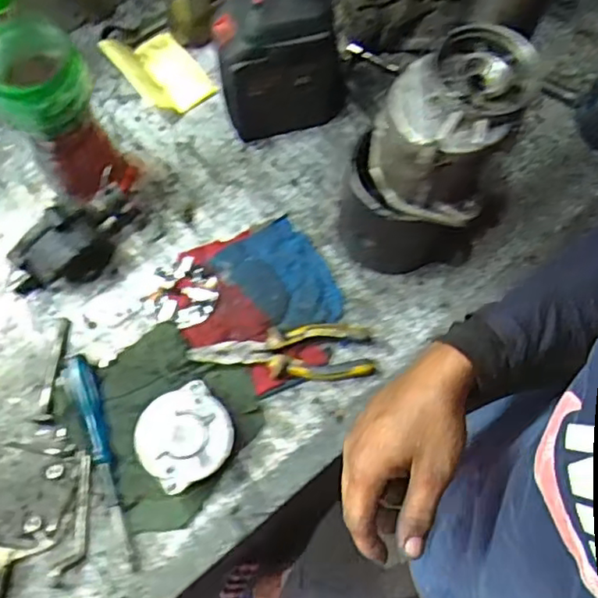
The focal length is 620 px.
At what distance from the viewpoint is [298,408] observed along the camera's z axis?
1.991ft

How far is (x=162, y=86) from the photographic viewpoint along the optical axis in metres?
0.732

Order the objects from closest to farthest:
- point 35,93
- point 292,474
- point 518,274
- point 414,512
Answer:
point 414,512 → point 35,93 → point 292,474 → point 518,274

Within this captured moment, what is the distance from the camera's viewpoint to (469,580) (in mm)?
544

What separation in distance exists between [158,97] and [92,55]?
0.403 ft

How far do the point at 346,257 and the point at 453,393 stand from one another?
0.262 m

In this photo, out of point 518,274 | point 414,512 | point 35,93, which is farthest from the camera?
point 518,274

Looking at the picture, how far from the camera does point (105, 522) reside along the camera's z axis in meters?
0.560

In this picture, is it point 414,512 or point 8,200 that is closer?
point 414,512

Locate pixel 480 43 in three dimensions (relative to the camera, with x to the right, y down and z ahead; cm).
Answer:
(13.8, -19.5, 47.3)

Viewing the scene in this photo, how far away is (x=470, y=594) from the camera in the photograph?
546 mm

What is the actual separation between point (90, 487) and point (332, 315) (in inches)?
11.13

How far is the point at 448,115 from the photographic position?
17.86 inches

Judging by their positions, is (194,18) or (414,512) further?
(194,18)

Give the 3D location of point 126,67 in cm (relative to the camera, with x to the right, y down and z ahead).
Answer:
(-19.2, -25.9, 69.3)

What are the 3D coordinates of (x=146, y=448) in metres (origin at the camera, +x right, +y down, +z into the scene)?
(-0.132, 0.130, 0.538)

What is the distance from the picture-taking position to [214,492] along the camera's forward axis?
575 mm

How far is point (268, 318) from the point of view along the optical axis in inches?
24.24

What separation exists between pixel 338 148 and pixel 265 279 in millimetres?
188

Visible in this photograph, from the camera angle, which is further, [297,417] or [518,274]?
[518,274]

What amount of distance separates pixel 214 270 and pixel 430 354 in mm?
269

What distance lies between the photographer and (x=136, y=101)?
721 millimetres

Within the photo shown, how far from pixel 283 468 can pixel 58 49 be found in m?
0.423
